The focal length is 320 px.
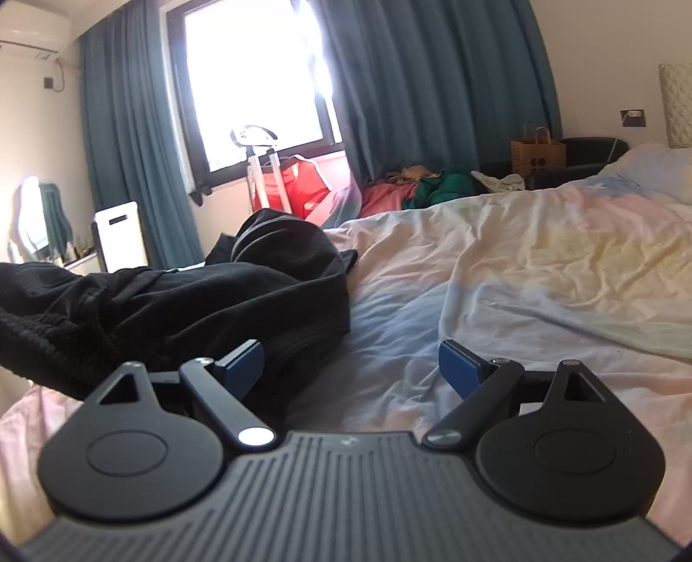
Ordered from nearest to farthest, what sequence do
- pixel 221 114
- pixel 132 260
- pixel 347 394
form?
pixel 347 394 → pixel 132 260 → pixel 221 114

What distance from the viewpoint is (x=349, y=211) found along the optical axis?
1487mm

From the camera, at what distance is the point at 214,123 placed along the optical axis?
71.43 inches

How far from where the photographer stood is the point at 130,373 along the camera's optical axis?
2.85 inches

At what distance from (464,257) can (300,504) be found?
19.20 inches

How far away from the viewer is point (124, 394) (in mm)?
68

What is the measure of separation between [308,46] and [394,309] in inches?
75.91

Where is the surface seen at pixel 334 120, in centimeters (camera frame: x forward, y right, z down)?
(182.0, -10.4, -89.8)

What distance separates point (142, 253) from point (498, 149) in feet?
6.879

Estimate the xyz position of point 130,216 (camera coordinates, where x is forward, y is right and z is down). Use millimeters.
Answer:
(1322, -1106, -257)

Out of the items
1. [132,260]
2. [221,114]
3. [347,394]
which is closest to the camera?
[347,394]

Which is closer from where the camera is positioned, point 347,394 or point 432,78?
point 347,394

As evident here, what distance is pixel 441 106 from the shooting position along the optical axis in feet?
5.344

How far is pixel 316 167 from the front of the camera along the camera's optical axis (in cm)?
144.0

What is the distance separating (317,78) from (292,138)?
422 millimetres

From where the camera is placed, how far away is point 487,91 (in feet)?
5.270

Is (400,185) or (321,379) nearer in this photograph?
(321,379)

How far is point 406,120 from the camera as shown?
5.414 feet

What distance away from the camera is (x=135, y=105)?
1519mm

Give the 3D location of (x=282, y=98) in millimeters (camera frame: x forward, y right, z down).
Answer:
(1797, -440, -1070)

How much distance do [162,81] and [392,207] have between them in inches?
65.48

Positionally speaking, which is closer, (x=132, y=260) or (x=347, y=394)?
(x=347, y=394)

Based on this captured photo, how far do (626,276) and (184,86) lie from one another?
2.368m
